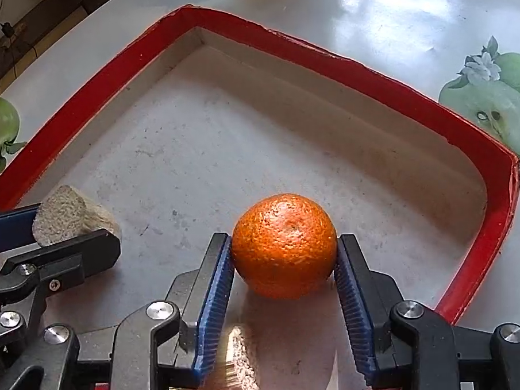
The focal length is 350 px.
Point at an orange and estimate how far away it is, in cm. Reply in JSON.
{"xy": [283, 243], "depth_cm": 10.6}
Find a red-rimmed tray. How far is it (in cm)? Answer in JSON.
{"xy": [341, 82], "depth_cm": 15.7}
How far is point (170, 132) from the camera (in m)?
0.183
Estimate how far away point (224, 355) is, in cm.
9.6
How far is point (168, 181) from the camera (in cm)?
16.6
